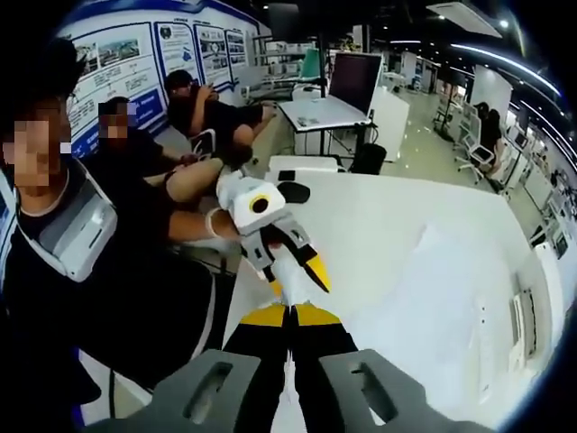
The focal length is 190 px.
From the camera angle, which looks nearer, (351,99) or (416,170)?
(351,99)

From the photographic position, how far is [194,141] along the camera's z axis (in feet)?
4.46

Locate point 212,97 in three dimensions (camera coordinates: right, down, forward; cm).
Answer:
(-62.6, -99.3, 123.3)

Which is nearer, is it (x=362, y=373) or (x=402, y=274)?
(x=362, y=373)

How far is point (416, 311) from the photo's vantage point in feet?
0.93

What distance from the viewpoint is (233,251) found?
0.56 m

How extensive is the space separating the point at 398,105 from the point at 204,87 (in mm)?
1812

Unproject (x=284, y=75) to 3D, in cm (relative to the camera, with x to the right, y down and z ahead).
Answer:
(-10.3, -331.1, 346.1)

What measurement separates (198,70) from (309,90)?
1.48 m

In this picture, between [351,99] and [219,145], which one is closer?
[351,99]

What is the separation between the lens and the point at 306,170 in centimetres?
59.2

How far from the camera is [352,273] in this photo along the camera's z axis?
359mm

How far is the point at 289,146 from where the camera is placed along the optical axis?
2.19 meters

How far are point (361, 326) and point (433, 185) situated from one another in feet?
1.79

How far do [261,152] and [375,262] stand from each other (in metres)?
2.03

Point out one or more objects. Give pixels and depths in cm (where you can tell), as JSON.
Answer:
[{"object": "printer", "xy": [525, 329]}, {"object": "monitor", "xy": [354, 79], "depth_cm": 52.4}, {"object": "table", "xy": [397, 216], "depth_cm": 44.7}]

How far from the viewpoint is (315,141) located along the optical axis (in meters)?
1.75

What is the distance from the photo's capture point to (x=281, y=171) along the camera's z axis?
0.59 metres
